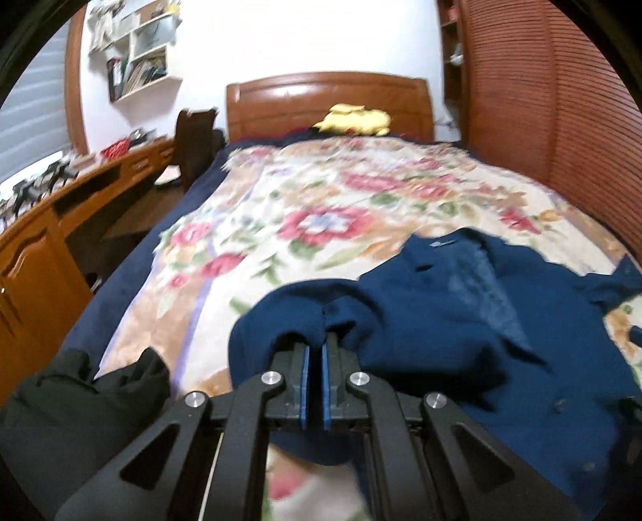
what's the gap in depth from point 251,159 to point 426,73
Tell me briefly.
The camera's distance to point 426,73 is greater than its distance to point 251,159 by 17.1 cm.

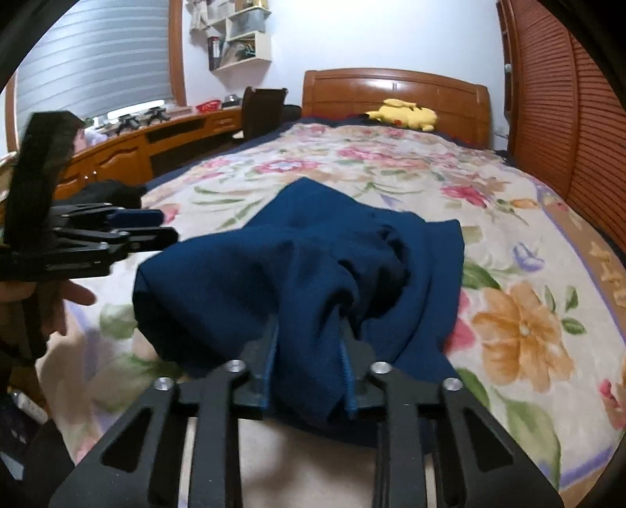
what's the gap in depth from point 173,389 to point 249,349
Tell me briefly.
The camera's distance to point 249,349 is greater than its distance to point 173,389 by 2.7 cm.

